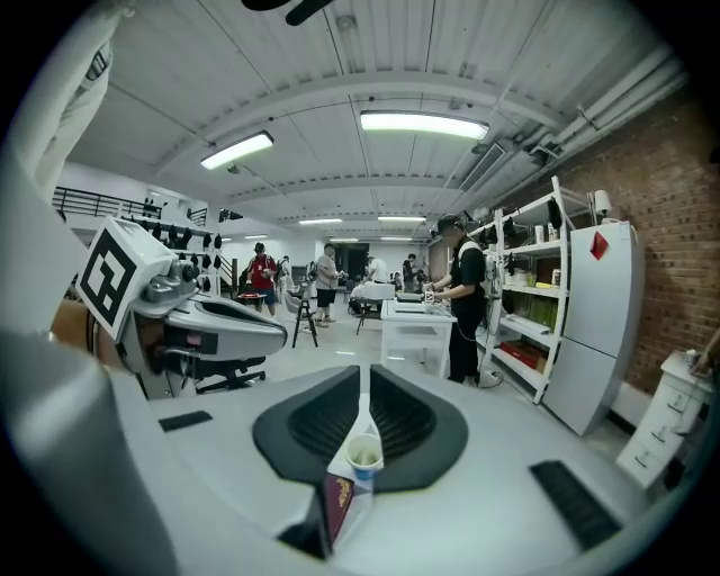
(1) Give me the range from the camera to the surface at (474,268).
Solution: 1.2m.
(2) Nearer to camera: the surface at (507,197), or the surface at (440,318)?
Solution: The surface at (440,318).
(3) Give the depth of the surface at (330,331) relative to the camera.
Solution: 3.1m.
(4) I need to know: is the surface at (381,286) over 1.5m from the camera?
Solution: Yes.
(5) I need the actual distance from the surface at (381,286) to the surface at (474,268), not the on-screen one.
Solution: 1.8m.
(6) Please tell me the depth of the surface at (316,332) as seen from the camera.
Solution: 3.0m.
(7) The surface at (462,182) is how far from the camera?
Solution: 2.6m.
